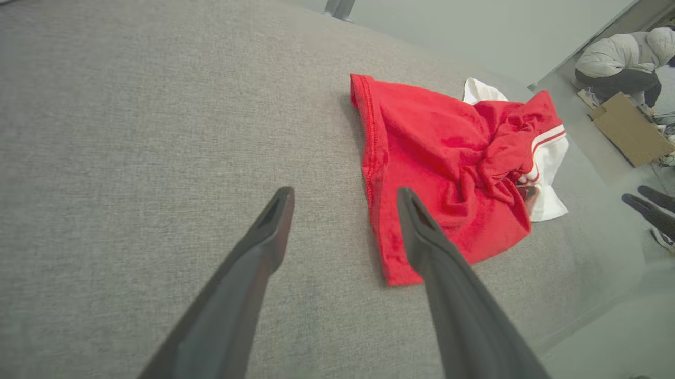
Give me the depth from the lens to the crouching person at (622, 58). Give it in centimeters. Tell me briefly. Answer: The crouching person at (622, 58) sits 215.3 centimeters from the camera.
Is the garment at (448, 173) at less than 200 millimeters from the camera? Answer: No
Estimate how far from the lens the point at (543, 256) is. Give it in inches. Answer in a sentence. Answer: The camera is separated from the point at (543, 256) by 11.5 inches.
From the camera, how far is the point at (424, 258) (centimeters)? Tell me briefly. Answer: The point at (424, 258) is at a depth of 7.9 centimeters.
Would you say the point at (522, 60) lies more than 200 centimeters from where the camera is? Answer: No
